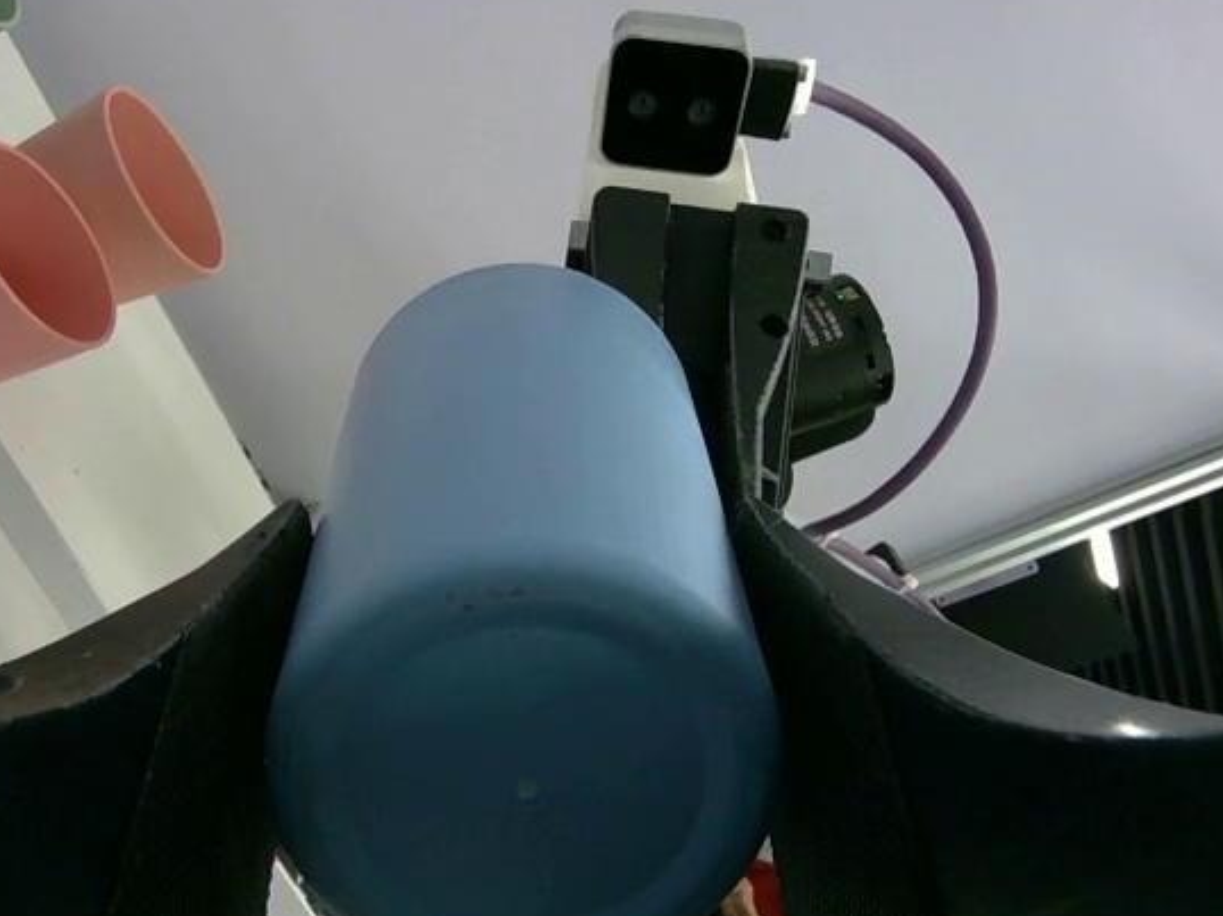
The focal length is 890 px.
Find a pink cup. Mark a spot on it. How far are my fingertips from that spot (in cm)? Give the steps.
Where the fingertips would meet: pixel (520, 520), depth: about 14.9 cm
Pink cup: pixel (117, 155), depth: about 34.4 cm
Ahead = object depth - fingertip depth = 34.4 - 14.9 = 19.5 cm
Right of the fingertips: about -15.9 cm
Down from the fingertips: about -11.7 cm
Distance = sqrt(ahead^2 + right^2 + down^2) = sqrt(19.5^2 + (-15.9)^2 + (-11.7)^2) = 27.7 cm
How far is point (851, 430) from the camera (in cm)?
36.7
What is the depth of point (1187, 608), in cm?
111.7
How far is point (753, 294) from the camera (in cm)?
23.8
